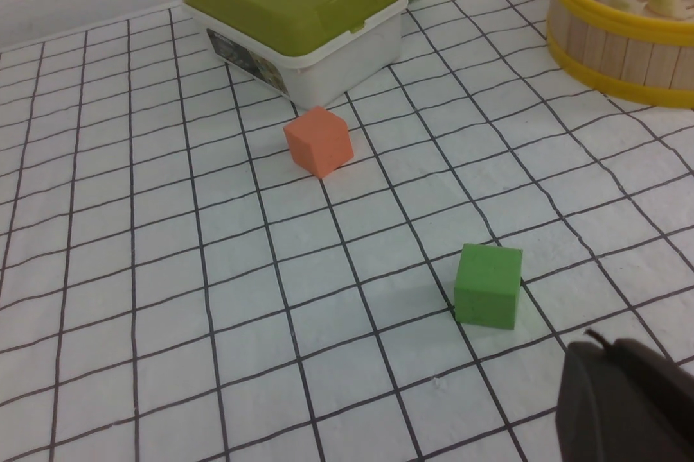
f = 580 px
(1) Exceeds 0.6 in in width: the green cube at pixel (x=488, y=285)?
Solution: yes
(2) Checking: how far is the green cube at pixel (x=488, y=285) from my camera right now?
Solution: approx. 32.1 cm
